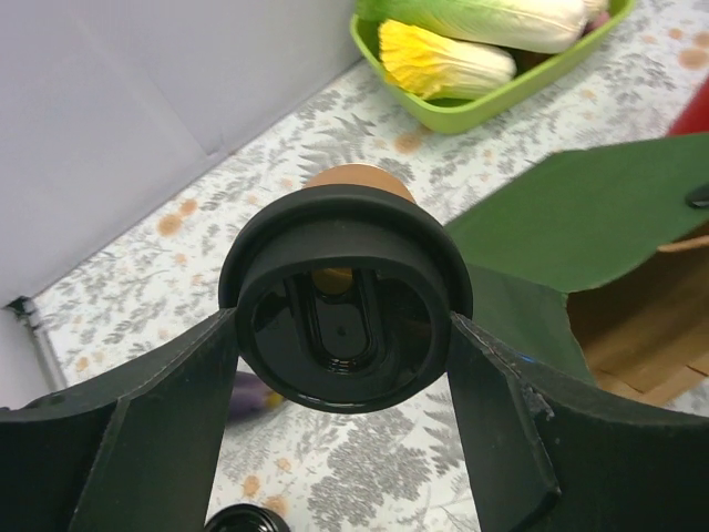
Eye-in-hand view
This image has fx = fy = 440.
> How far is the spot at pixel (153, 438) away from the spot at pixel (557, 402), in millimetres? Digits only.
75
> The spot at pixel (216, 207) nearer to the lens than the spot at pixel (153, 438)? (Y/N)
N
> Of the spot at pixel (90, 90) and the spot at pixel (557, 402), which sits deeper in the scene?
spot at pixel (90, 90)
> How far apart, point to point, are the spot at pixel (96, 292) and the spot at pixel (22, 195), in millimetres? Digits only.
165
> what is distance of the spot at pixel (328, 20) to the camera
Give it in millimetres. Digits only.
665
